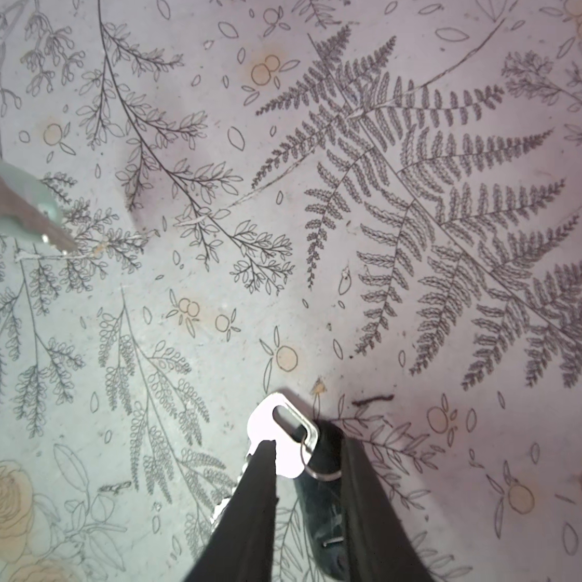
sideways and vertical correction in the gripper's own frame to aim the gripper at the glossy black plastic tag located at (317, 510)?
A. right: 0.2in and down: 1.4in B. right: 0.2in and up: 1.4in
A
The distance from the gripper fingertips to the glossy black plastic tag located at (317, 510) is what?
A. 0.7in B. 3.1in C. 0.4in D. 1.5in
D
